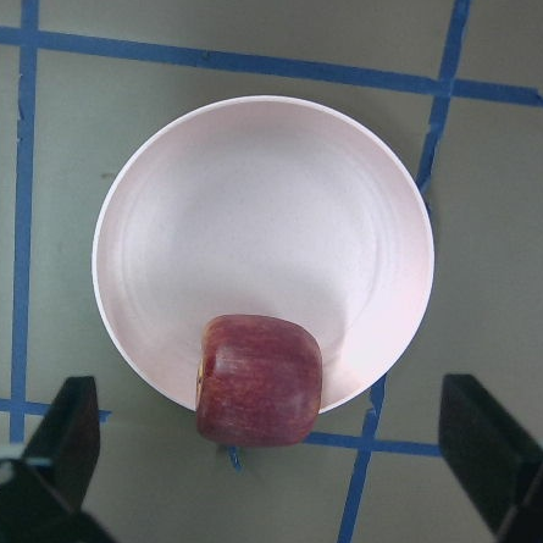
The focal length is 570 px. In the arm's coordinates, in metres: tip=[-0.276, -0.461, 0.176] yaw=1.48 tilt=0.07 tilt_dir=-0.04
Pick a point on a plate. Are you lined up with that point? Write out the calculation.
Plate: pixel (253, 203)
Spot straight below the gripper: (250, 226)
Offset right in the picture: about 0.002 m
Offset up in the picture: about 0.014 m
Picture right, in the arm's axes = (cos(yaw), sin(yaw)) = (cos(1.48), sin(1.48)) = (0.091, 0.996)
Picture up, in the arm's axes = (-sin(yaw), cos(yaw)) = (-0.996, 0.091)
Move = offset right * picture right + offset up * picture up = 0.002 * (0.091, 0.996) + 0.014 * (-0.996, 0.091) = (-0.014, 0.003) m
Goal = tip + move = (-0.276, -0.461) + (-0.014, 0.003) = (-0.290, -0.458) m
Distance to move = sqrt((-0.014)^2 + 0.003^2) = 0.014 m
Lined up (within 0.02 m)? 0.014 < 0.02, so yes
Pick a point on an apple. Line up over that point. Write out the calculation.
Apple: pixel (259, 380)
Spot straight below the gripper: (250, 226)
Offset right in the picture: about 0.002 m
Offset up in the picture: about -0.064 m
Picture right, in the arm's axes = (cos(yaw), sin(yaw)) = (cos(1.48), sin(1.48)) = (0.091, 0.996)
Picture up, in the arm's axes = (-sin(yaw), cos(yaw)) = (-0.996, 0.091)
Move = offset right * picture right + offset up * picture up = 0.002 * (0.091, 0.996) + (-0.064) * (-0.996, 0.091) = (0.064, -0.004) m
Goal = tip + move = (-0.276, -0.461) + (0.064, -0.004) = (-0.212, -0.465) m
Distance to move = sqrt(0.064^2 + (-0.004)^2) = 0.064 m
Lined up before the move (within 0.02 m)? 0.064 >= 0.02, so no
